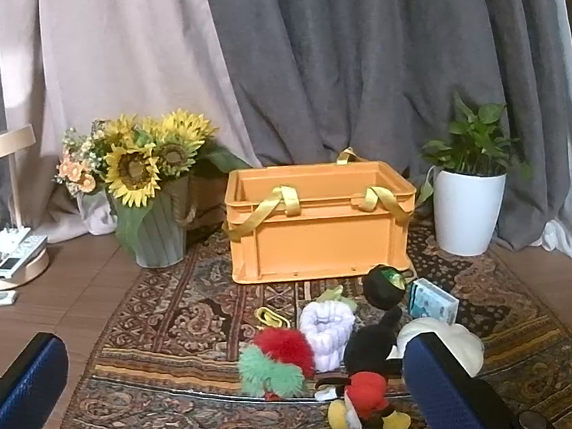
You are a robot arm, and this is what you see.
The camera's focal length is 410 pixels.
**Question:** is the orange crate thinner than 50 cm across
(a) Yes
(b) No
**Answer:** a

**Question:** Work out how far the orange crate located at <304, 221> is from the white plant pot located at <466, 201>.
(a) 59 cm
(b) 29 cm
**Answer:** b

